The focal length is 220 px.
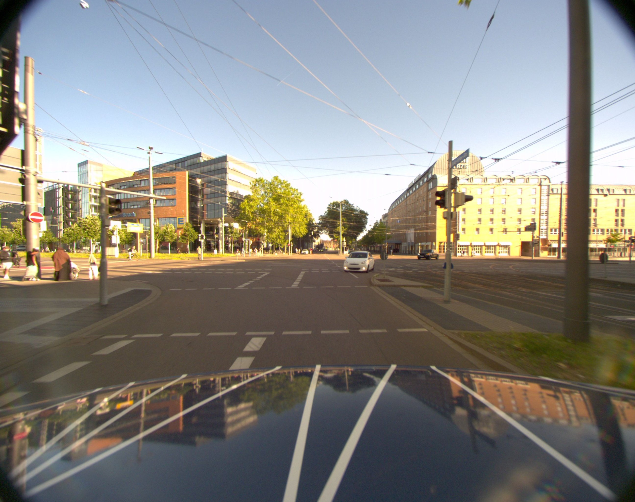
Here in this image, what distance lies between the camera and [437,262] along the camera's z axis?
87.2ft

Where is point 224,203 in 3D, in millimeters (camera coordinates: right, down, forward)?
(-25693, -13629, 60451)

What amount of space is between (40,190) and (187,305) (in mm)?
13117

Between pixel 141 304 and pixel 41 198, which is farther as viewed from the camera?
pixel 41 198

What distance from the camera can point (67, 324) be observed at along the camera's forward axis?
516 centimetres

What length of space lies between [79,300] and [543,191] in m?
91.0

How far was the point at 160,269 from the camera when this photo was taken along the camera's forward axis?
17.9 metres

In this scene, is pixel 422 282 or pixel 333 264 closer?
pixel 422 282

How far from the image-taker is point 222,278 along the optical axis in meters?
13.1

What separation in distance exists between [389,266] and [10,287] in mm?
23016

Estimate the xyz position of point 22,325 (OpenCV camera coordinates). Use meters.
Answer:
(-6.66, 1.62, 5.01)

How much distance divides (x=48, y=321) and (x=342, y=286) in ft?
28.2

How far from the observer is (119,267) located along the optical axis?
1938 centimetres

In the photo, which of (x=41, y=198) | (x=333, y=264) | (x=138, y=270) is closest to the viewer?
(x=41, y=198)

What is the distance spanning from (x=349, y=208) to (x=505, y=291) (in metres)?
69.6

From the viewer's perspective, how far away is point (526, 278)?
1250 centimetres

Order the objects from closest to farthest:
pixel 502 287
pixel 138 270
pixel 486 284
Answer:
pixel 502 287 → pixel 486 284 → pixel 138 270

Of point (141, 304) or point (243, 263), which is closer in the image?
point (141, 304)

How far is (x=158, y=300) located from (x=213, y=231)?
7062 centimetres

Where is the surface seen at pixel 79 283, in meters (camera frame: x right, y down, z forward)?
(-12.22, 1.53, 11.36)

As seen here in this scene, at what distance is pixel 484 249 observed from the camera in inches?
2437

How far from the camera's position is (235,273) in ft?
50.1

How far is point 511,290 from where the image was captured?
8.97 m
